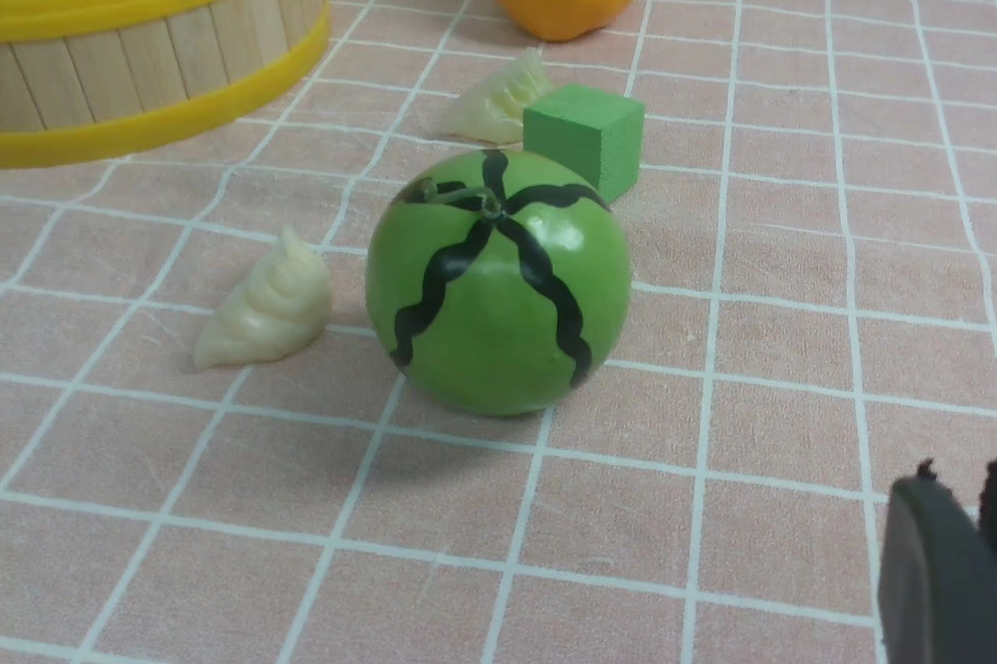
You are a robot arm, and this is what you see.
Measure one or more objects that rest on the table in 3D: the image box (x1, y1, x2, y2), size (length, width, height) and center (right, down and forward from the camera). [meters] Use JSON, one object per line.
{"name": "green toy watermelon", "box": [366, 149, 631, 416], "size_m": [0.068, 0.045, 0.075], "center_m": [0.001, -0.004, 0.256]}
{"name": "white toy dumpling", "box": [192, 226, 334, 370], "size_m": [0.045, 0.023, 0.024], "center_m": [-0.071, -0.004, 0.298]}

